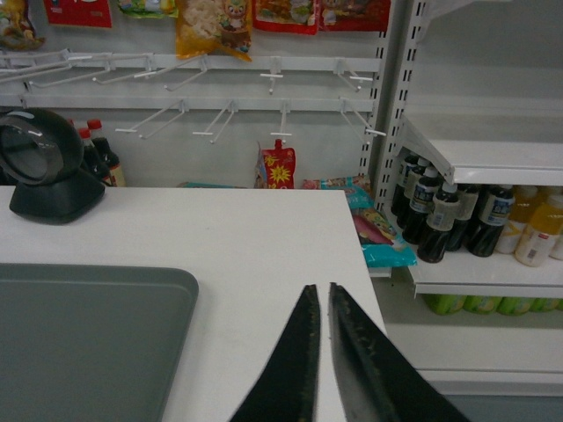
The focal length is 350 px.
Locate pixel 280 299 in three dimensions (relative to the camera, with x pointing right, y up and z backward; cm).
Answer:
(-0.9, -8.2, -35.7)

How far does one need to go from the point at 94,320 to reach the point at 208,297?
0.105 metres

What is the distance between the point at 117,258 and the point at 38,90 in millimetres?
714

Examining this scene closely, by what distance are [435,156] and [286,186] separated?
39.9 centimetres

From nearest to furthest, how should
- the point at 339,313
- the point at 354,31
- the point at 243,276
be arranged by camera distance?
the point at 339,313 < the point at 243,276 < the point at 354,31

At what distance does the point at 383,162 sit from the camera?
1007 mm

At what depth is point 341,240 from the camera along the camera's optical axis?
44.5 cm

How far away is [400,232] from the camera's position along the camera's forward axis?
3.176 feet

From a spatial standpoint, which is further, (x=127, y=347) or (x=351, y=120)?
(x=351, y=120)

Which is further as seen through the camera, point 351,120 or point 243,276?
point 351,120

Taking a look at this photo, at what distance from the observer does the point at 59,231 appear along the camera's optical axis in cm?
44.1

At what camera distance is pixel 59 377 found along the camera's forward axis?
27.7 centimetres

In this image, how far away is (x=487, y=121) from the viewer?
888 millimetres

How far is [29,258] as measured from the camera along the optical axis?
40.1cm

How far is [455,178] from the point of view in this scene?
666 mm

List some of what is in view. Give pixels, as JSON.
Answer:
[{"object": "white shelf", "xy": [493, 160]}]

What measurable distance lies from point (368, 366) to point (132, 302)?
1.055 feet

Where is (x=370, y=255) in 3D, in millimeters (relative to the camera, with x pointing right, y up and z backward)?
(177, -80, -761)
